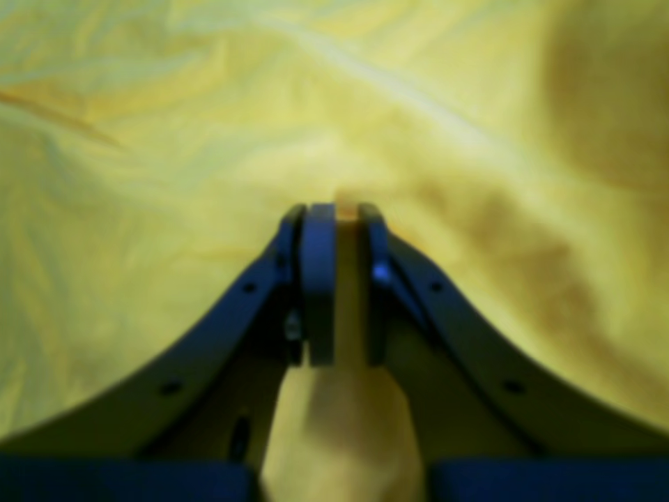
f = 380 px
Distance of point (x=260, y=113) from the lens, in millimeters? Maybe 153 millimeters.
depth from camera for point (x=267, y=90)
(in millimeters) 151 millimeters.
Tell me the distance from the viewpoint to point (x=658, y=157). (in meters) Depth: 0.121 meters.
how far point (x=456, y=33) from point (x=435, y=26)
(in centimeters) That's roughly 0.8 centimeters.
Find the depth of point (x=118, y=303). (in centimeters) The depth is 13.9 centimeters.
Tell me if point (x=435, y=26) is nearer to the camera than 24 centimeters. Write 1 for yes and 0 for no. 1
